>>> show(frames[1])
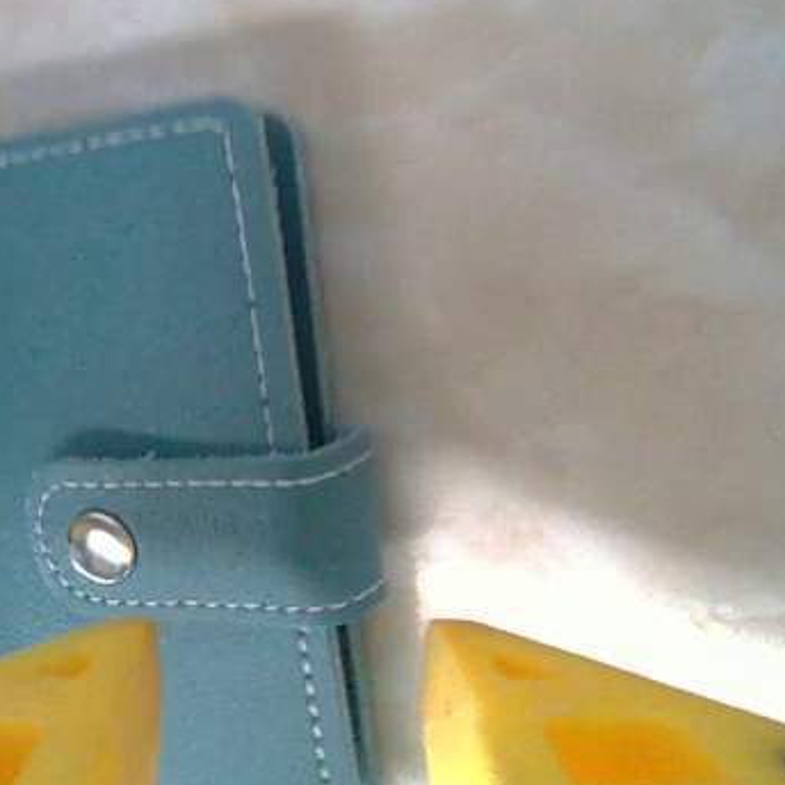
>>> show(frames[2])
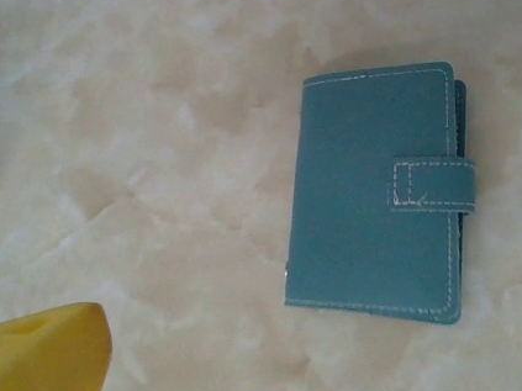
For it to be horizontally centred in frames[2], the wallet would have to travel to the left.
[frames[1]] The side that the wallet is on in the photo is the left.
